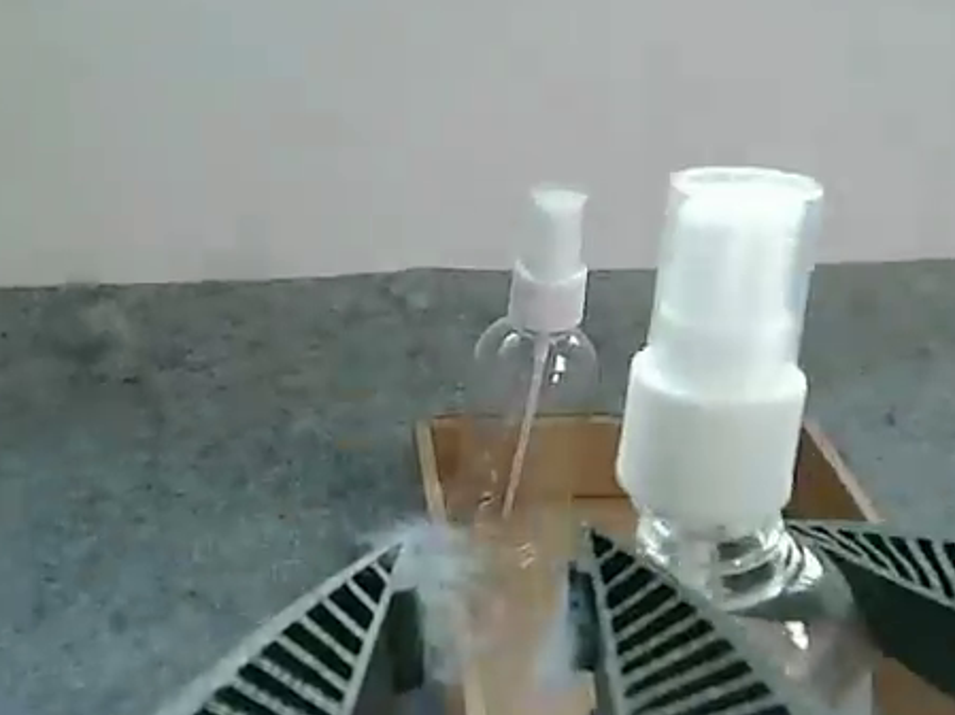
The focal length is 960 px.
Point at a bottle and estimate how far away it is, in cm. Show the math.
Location: (717, 381)
Edge pixels: (628, 387), (805, 388)
Apparent size = √((805 - 628)² + (388 - 387)²) = 177 px
Real size ≈ 2.2 cm
Distance = focal length · real size / apparent size = 960 · 2.2 / 177 = 11.9 cm
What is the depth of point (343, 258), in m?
0.48
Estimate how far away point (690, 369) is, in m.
0.12
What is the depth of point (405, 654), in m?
0.12
